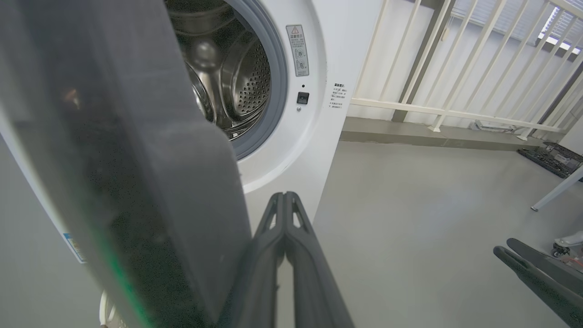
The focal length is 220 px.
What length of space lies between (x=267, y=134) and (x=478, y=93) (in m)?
1.708

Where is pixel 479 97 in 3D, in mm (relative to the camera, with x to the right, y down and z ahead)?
(1281, -432, 1478)

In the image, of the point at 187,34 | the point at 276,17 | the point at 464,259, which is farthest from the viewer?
the point at 464,259

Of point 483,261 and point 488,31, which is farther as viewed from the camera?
point 488,31

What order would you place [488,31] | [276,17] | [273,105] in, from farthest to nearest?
[488,31]
[273,105]
[276,17]

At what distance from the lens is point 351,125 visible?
4.654 feet

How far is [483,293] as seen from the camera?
2.035 ft

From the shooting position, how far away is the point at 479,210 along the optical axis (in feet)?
3.136

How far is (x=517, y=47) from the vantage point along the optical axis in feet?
4.283

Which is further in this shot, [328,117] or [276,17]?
[328,117]

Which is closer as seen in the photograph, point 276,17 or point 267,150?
point 276,17

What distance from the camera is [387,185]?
3.335 ft

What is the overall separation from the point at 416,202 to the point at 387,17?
950 mm

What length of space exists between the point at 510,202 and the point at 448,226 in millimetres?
516

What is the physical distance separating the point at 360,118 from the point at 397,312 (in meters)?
1.255

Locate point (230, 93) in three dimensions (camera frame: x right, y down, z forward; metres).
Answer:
(-0.181, -0.199, 0.666)

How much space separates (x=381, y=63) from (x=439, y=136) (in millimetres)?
615

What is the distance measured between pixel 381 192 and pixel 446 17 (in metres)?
1.019

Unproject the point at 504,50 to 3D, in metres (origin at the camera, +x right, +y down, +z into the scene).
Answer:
(1.314, -0.679, 1.306)

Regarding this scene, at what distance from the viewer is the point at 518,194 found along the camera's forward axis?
3.676 ft

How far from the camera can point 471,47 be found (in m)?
1.268

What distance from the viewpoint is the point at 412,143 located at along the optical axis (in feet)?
4.727

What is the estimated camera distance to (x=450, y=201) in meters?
0.981
